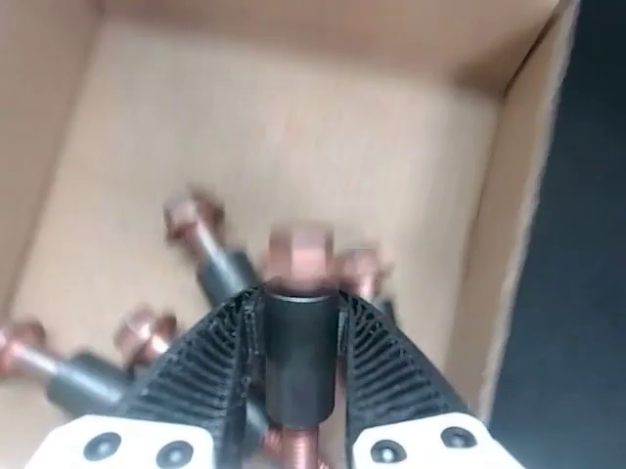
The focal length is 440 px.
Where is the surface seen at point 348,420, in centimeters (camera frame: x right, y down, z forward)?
(0.5, 3.6, 8.6)

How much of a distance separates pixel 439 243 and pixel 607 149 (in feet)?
0.231

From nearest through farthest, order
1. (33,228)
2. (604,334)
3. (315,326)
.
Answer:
(315,326)
(604,334)
(33,228)

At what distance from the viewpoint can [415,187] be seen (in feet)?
0.522

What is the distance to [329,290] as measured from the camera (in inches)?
4.76

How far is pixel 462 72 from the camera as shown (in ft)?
0.529

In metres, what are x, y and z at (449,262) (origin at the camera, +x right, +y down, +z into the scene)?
(0.043, 0.010, 0.152)

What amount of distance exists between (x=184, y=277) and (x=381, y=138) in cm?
8.9

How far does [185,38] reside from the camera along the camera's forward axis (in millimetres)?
179

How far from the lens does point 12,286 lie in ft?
0.528

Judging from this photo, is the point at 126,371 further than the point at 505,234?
Yes

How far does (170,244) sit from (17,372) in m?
0.064

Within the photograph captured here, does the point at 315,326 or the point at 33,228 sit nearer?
the point at 315,326

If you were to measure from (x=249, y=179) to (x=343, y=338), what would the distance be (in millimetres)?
74

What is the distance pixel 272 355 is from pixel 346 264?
0.045 metres

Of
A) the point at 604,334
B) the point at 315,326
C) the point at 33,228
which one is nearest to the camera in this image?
the point at 315,326

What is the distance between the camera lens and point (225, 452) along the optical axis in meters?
0.081

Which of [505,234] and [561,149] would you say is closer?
[505,234]

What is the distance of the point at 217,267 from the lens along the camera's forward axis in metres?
0.149

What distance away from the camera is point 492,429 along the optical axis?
14.2 centimetres

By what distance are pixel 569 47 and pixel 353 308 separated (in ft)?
0.441

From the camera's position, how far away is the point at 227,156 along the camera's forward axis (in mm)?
168

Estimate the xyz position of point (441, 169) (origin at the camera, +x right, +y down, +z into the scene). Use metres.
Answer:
(0.042, -0.024, 0.160)
